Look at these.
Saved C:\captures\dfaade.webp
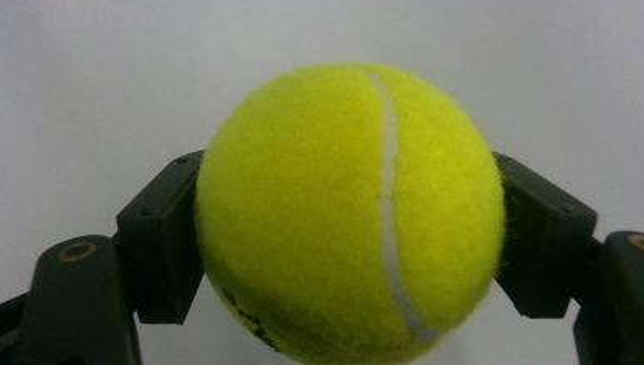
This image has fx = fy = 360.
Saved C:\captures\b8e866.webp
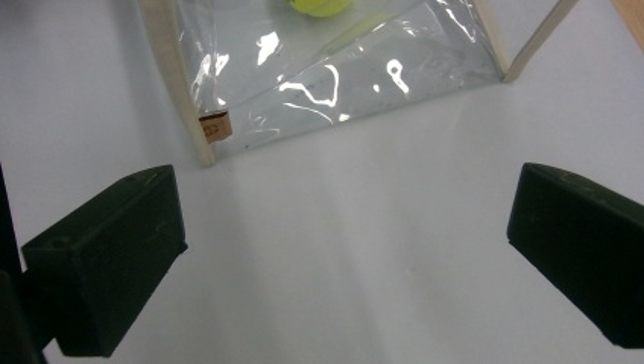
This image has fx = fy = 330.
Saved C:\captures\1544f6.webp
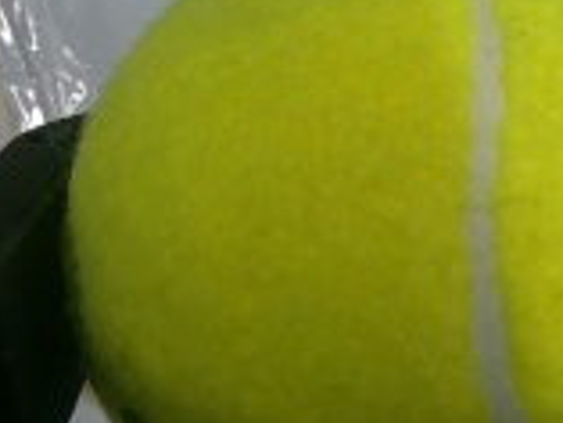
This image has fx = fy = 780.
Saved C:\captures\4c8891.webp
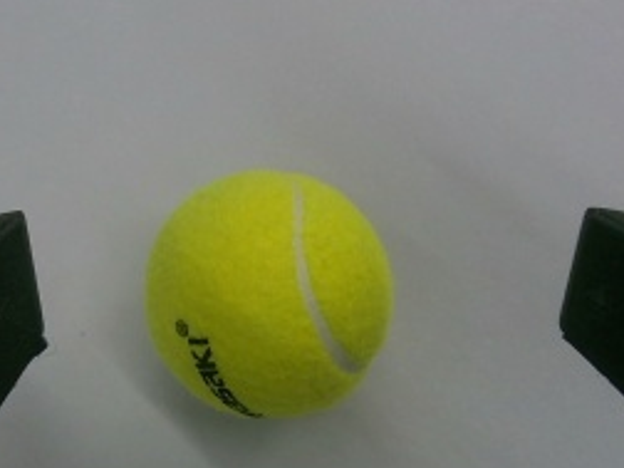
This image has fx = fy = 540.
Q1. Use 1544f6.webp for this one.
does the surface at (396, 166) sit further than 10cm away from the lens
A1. No

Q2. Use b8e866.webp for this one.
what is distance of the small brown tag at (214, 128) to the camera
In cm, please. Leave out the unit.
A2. 20.4

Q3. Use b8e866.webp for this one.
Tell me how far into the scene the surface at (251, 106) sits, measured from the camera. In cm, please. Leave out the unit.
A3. 25.1

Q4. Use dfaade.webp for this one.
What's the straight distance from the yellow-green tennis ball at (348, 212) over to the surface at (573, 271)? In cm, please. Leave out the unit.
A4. 5.2

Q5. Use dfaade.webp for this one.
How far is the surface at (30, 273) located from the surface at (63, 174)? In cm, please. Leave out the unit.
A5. 4.6

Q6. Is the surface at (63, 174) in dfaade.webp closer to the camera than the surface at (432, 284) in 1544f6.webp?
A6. No

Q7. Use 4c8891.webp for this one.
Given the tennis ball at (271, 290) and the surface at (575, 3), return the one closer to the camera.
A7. tennis ball at (271, 290)

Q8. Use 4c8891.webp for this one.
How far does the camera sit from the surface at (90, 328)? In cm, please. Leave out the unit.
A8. 16.9

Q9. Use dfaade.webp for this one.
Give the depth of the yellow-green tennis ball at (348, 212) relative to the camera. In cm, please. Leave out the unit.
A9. 6.2

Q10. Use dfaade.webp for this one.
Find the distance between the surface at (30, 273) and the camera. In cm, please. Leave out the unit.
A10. 15.6

